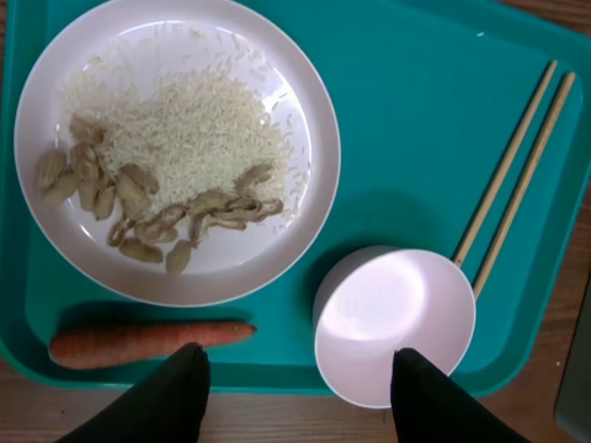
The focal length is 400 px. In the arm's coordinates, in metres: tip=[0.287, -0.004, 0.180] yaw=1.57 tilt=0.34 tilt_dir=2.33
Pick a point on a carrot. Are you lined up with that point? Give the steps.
Carrot: at (91, 346)
Going straight down, the gripper lands at: (233, 216)
Offset right in the image: about -0.091 m
Offset up in the image: about -0.078 m
Image right, in the arm's axes = (cos(yaw), sin(yaw)) = (cos(1.57), sin(1.57)) = (0.001, 1.000)
Image up, in the arm's axes = (-sin(yaw), cos(yaw)) = (-1.000, 0.001)
Move = offset right * image right + offset up * image up = -0.091 * (0.001, 1.000) + (-0.078) * (-1.000, 0.001) = (0.078, -0.091) m
Goal = tip + move = (0.287, -0.004) + (0.078, -0.091) = (0.365, -0.095) m
Length of the move = sqrt(0.078^2 + (-0.091)^2) = 0.120 m
Lined up (within 0.02 m)? 0.120 >= 0.02, so no
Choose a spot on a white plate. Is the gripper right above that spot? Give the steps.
White plate: at (150, 36)
Going straight down, the gripper lands at: (233, 216)
Offset right in the image: about -0.044 m
Offset up in the image: about 0.106 m
Image right, in the arm's axes = (cos(yaw), sin(yaw)) = (cos(1.57), sin(1.57)) = (0.001, 1.000)
Image up, in the arm's axes = (-sin(yaw), cos(yaw)) = (-1.000, 0.001)
Move = offset right * image right + offset up * image up = -0.044 * (0.001, 1.000) + 0.106 * (-1.000, 0.001) = (-0.106, -0.044) m
Goal = tip + move = (0.287, -0.004) + (-0.106, -0.044) = (0.181, -0.048) m
Length of the move = sqrt((-0.106)^2 + (-0.044)^2) = 0.115 m
Lined up (within 0.02 m)? 0.115 >= 0.02, so no
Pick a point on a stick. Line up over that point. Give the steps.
Stick: at (562, 96)
Going straight down, the gripper lands at: (233, 216)
Offset right in the image: about 0.257 m
Offset up in the image: about 0.083 m
Image right, in the arm's axes = (cos(yaw), sin(yaw)) = (cos(1.57), sin(1.57)) = (0.001, 1.000)
Image up, in the arm's axes = (-sin(yaw), cos(yaw)) = (-1.000, 0.001)
Move = offset right * image right + offset up * image up = 0.257 * (0.001, 1.000) + 0.083 * (-1.000, 0.001) = (-0.083, 0.257) m
Goal = tip + move = (0.287, -0.004) + (-0.083, 0.257) = (0.204, 0.253) m
Length of the move = sqrt((-0.083)^2 + 0.257^2) = 0.270 m
Lined up before moving (within 0.02 m)? 0.270 >= 0.02, so no
